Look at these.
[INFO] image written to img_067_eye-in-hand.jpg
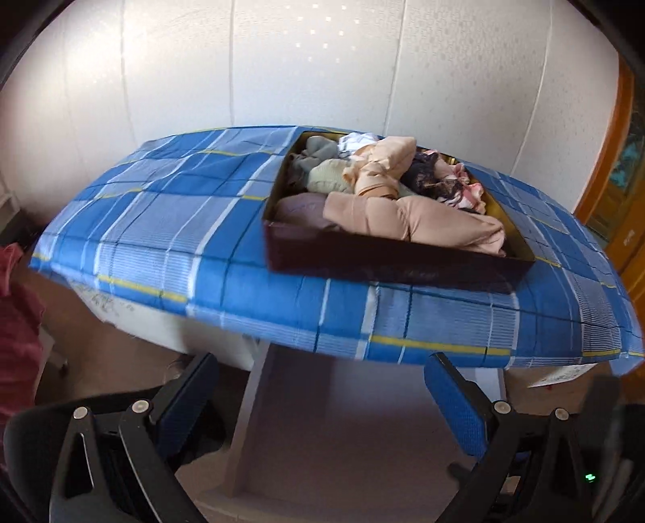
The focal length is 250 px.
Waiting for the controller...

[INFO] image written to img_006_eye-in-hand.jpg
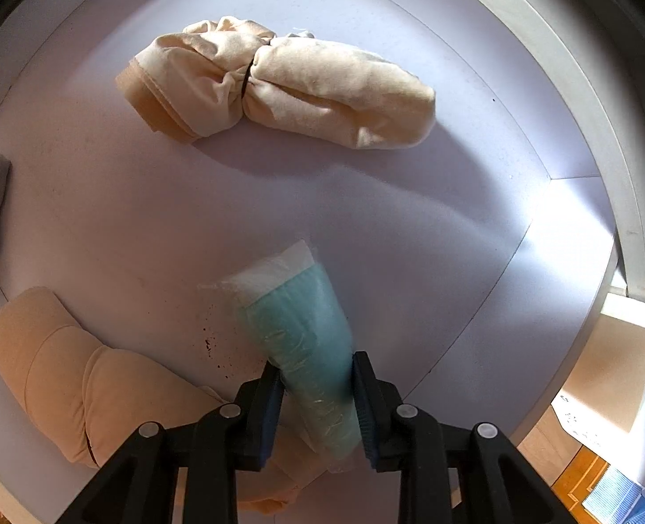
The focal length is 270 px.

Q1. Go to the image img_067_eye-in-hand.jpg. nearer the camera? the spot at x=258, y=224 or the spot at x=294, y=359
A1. spot at x=258, y=224

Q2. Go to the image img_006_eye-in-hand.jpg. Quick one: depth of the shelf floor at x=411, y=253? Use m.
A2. 0.172

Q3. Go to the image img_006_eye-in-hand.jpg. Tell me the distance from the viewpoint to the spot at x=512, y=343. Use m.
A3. 0.188

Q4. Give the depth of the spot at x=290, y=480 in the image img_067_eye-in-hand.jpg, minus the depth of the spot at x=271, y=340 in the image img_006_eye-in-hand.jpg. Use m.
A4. 0.198

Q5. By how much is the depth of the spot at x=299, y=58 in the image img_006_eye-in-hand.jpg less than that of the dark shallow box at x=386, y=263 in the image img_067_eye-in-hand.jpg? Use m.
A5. 0.103

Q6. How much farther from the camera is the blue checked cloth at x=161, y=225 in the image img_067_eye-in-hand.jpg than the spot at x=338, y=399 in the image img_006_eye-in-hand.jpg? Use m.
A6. 0.156

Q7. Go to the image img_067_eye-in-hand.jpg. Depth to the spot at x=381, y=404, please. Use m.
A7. 0.392

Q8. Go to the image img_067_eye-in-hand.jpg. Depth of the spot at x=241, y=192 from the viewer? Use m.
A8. 0.310

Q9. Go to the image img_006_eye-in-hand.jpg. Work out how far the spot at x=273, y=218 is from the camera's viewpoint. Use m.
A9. 0.159

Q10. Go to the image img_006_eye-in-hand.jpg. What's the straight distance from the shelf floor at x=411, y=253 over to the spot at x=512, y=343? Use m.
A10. 0.133

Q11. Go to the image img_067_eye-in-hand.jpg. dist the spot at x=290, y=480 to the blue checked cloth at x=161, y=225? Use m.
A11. 0.420

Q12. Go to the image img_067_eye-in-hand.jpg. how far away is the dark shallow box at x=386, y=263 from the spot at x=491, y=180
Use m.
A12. 0.494

